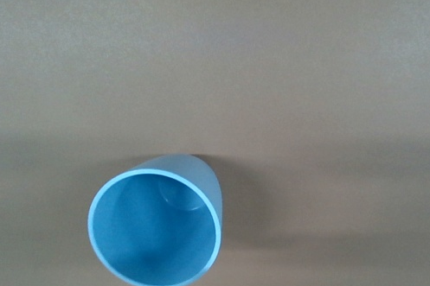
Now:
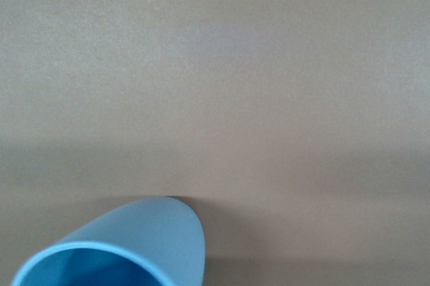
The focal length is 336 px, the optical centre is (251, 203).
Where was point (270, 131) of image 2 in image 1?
[273, 100]
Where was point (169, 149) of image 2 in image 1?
[190, 116]
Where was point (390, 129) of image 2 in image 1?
[370, 96]
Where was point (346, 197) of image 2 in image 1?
[335, 153]
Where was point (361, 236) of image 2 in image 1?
[348, 186]
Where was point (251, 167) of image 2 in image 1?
[258, 130]
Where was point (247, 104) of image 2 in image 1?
[254, 78]
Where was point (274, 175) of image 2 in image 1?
[277, 136]
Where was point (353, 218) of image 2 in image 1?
[341, 170]
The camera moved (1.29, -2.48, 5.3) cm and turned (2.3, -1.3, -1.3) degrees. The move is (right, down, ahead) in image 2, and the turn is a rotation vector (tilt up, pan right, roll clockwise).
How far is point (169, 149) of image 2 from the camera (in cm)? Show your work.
Same point in image 1: (190, 116)
Lens distortion: small
With the camera's turn undone = (190, 116) rotated by (-2.3, 1.3, 1.3) degrees = (200, 129)
Shift in x = 200 − 169 = 31 px
Pixels from centre = 200 − 251 = -51 px
Depth = (focal length × move right − pixels from centre × move ahead) / shift = (336 × 1.29 − (-51) × 5.3) / 31 = (433.44 − (-270.3)) / 31 = 703.74 / 31 = 22.7 cm
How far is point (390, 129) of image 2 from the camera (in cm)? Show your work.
Same point in image 1: (370, 96)
Lens distortion: small
With the camera's turn undone = (370, 96) rotated by (-2.3, 1.3, 1.3) degrees = (379, 113)
Shift in y = 113 − 129 = -16 px
Pixels from centre = 113 − 203 = -90 px
Depth = (focal length × move down − pixels from centre × move ahead) / shift = (336 × (-2.48) − (-90) × 5.3) / (-16) = (-833.28 − (-477)) / (-16) = -356.28 / (-16) = 22.3 cm
